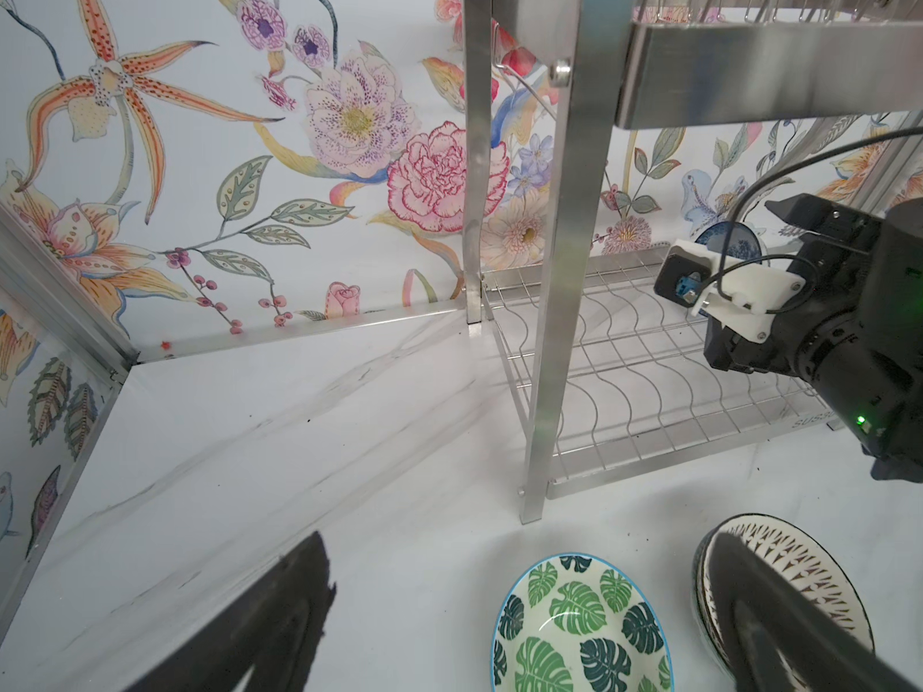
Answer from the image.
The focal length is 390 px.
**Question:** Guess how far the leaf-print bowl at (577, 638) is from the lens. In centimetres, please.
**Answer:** 30.5

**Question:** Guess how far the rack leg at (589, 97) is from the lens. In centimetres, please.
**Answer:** 13.5

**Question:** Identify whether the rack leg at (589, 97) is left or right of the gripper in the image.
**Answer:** right

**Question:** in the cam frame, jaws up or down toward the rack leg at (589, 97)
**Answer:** up

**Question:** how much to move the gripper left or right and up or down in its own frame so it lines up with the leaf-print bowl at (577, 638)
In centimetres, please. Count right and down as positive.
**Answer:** 4.8, 24.7

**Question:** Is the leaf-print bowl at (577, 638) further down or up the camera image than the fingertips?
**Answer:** down

